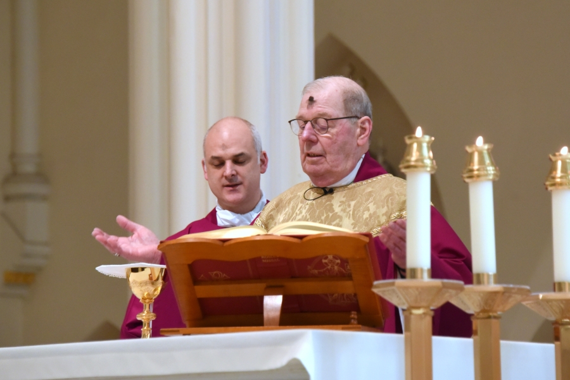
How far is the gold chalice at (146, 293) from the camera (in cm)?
745.7
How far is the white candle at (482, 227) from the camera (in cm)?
462.9
